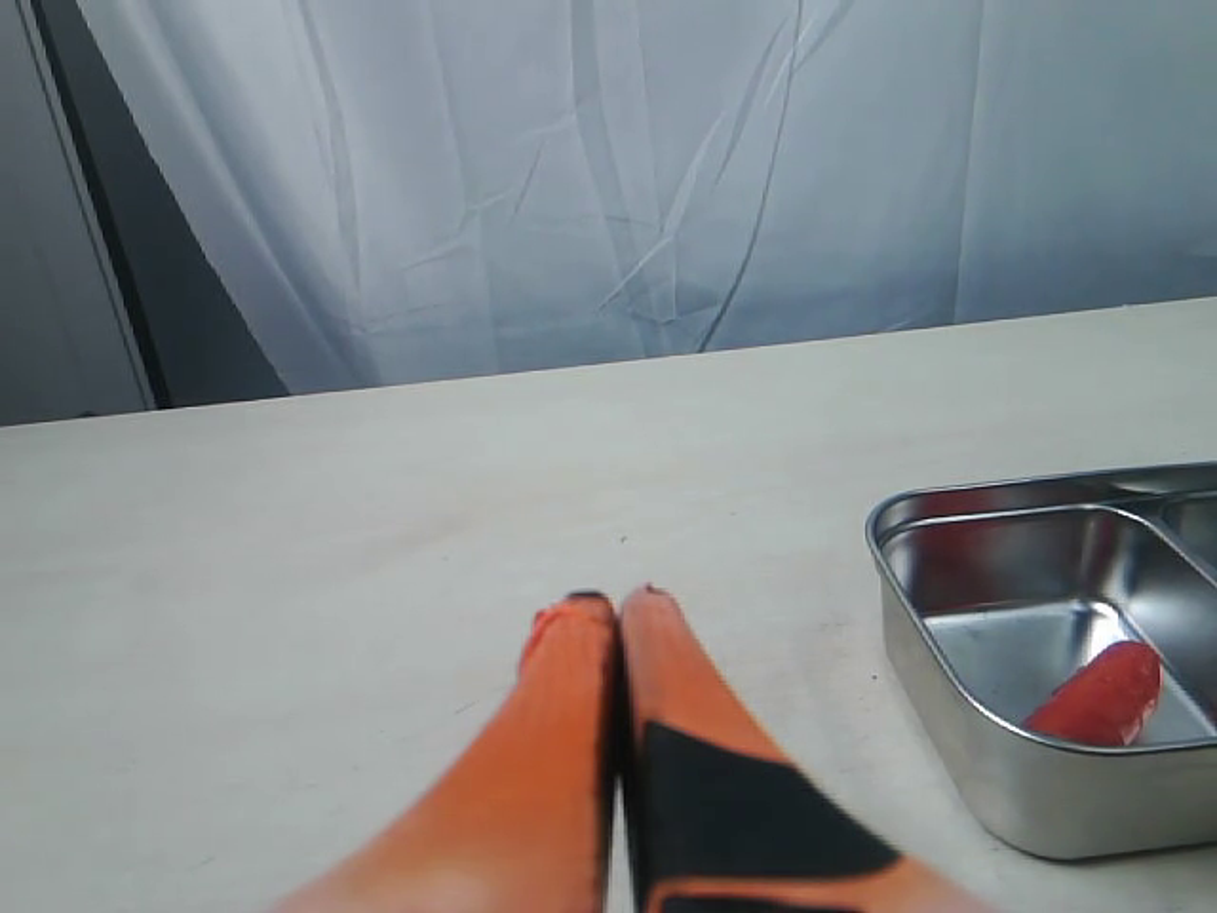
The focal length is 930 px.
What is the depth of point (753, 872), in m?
0.062
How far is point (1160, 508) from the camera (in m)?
0.413
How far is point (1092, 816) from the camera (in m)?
0.300
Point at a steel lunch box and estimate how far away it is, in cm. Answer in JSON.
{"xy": [1103, 811], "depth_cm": 29.7}
